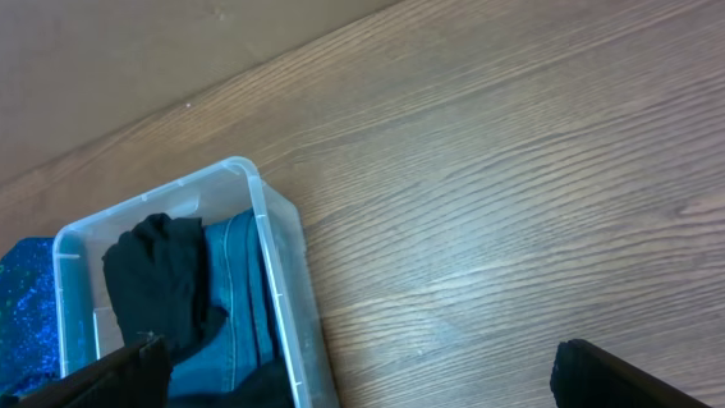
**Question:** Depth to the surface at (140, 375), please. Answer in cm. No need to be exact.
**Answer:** 8 cm.

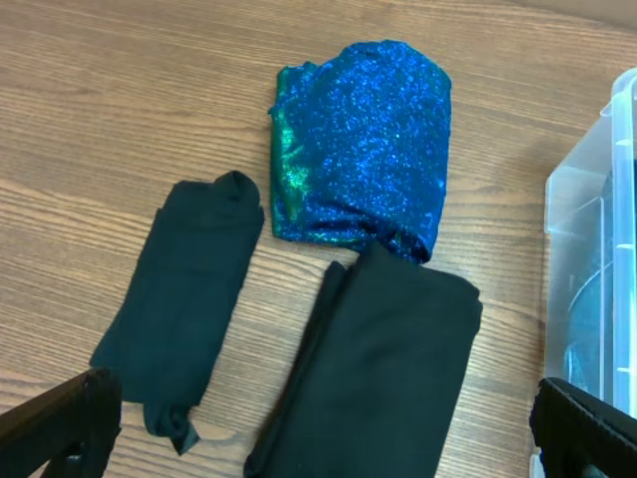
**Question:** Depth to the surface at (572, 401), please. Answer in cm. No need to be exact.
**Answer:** 8 cm.

